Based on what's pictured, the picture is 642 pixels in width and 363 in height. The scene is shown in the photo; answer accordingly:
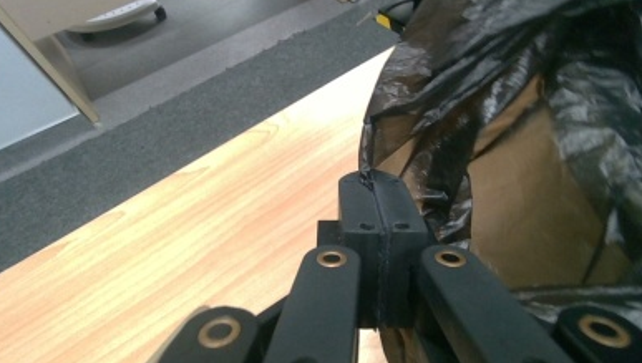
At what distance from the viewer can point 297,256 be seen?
0.29 meters

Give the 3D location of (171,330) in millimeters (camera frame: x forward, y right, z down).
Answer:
(268, -110, 110)

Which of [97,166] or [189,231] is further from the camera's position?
[97,166]

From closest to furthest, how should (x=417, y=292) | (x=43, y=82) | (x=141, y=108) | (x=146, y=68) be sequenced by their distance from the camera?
(x=417, y=292), (x=43, y=82), (x=141, y=108), (x=146, y=68)

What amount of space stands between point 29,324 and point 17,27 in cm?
113.3

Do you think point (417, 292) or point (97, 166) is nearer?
point (417, 292)

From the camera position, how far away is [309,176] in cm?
33.7

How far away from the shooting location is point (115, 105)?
1.38 meters

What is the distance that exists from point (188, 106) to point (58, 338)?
1.15m

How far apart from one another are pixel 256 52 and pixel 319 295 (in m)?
1.54

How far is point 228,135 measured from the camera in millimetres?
1219

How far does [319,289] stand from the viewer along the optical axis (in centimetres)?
6.3

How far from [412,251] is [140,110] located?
1467 millimetres

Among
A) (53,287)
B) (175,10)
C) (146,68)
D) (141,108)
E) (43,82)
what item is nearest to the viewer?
(53,287)

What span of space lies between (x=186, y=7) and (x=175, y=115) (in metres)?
0.75

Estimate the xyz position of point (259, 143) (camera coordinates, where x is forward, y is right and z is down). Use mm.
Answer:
(368, -62, -39)

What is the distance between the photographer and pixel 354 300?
60mm

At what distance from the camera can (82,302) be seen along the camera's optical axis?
0.950 ft

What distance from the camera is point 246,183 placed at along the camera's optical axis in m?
0.34

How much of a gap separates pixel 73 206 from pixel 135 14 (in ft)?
3.17

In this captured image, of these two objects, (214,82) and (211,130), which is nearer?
(211,130)

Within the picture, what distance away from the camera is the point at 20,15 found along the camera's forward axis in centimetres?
104.4

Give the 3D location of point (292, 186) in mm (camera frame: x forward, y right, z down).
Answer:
(333, -26, 5)
